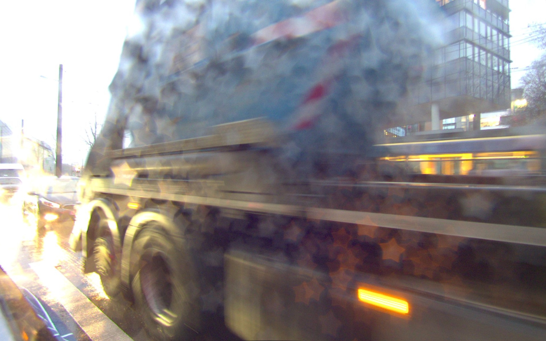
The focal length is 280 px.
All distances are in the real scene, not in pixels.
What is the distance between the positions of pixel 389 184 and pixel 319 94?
33.3 inches

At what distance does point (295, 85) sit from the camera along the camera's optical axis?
2.05 meters

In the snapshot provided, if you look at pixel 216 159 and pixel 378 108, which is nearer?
pixel 216 159

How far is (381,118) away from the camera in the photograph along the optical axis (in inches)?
125

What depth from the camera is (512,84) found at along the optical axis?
270 centimetres

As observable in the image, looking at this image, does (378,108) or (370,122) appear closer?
(378,108)

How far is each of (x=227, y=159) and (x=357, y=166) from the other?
6.73 feet

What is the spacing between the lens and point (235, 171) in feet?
5.85

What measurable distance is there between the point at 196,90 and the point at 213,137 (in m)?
1.00

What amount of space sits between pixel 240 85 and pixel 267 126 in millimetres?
473

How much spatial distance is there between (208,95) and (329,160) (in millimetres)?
1365

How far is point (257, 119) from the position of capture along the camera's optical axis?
6.71 ft

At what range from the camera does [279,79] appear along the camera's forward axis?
6.79 feet

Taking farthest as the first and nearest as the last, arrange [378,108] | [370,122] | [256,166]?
[370,122], [378,108], [256,166]

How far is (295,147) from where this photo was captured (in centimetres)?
240

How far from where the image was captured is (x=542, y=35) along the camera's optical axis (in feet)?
5.43

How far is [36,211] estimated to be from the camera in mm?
8257

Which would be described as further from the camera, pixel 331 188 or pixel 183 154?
pixel 331 188

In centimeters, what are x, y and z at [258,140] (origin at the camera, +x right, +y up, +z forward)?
(-8, 20, 206)

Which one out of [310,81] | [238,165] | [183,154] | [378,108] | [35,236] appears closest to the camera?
[238,165]

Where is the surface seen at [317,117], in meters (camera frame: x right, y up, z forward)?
(0.38, 0.40, 2.22)

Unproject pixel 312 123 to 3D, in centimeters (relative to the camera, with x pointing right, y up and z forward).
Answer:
(34, 35, 220)

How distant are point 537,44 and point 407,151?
3.28 ft
